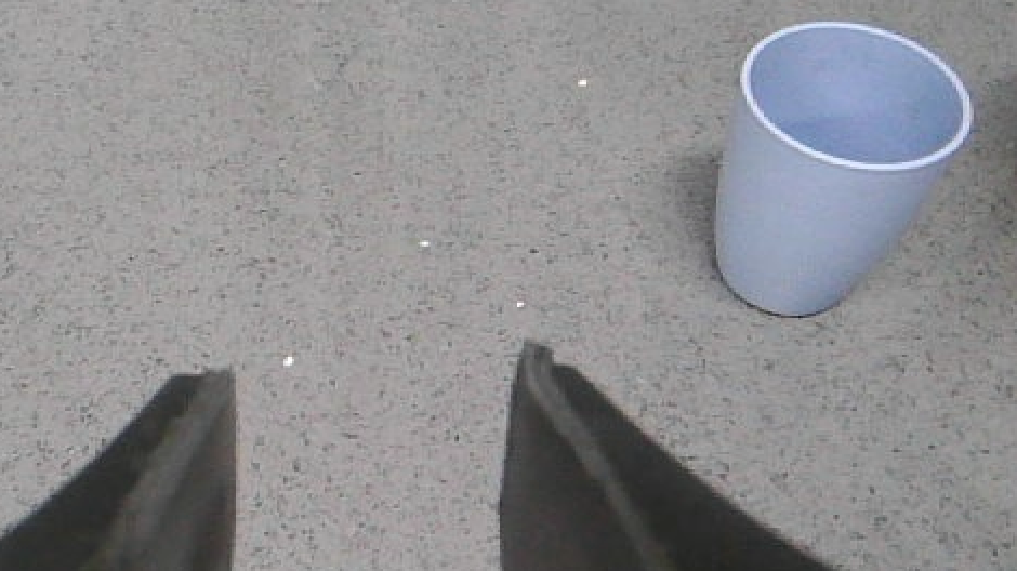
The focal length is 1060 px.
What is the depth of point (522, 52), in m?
0.565
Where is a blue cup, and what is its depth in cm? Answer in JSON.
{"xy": [838, 167], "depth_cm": 36.1}
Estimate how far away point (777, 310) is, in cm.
44.1
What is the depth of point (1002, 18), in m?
0.572
